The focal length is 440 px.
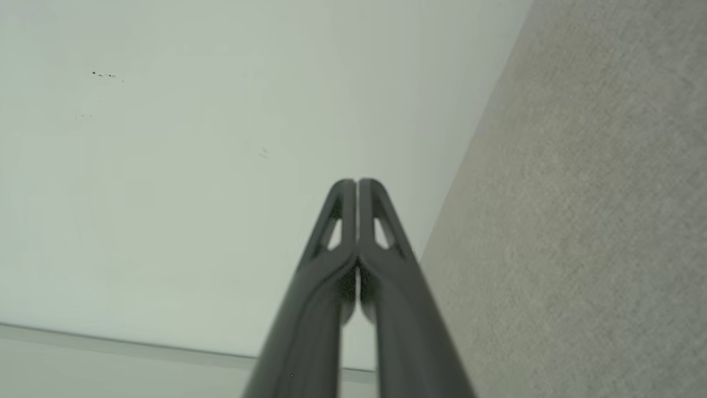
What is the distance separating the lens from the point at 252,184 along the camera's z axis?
0.784m

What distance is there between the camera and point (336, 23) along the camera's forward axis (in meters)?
0.595

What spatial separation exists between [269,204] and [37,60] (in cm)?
41.6

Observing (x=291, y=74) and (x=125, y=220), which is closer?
(x=291, y=74)

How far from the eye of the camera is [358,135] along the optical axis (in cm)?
70.7

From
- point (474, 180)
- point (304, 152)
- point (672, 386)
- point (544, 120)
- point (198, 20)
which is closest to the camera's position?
point (672, 386)

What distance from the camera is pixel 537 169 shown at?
0.947 ft

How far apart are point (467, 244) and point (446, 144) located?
1.140ft

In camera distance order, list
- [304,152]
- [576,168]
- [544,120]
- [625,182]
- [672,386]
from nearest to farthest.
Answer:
1. [672,386]
2. [625,182]
3. [576,168]
4. [544,120]
5. [304,152]

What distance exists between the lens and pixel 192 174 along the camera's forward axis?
2.557ft

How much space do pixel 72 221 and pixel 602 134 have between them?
32.21 inches

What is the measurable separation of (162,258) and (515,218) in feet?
2.520

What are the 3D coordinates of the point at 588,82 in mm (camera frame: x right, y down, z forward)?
(134, -67, 246)

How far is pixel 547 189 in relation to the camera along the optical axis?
271 mm

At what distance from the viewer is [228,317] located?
1.036 metres

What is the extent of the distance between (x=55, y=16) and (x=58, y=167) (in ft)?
0.774

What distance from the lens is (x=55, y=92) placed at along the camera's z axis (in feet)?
2.086

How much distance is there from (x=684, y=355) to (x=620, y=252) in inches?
2.00

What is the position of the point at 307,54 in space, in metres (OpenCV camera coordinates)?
(-0.067, -0.211, 0.627)

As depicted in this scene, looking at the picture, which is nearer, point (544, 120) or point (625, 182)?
point (625, 182)

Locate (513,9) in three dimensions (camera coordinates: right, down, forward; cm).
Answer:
(21.3, -25.3, 56.8)

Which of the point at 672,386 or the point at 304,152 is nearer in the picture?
the point at 672,386

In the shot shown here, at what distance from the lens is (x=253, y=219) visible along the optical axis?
0.838 metres
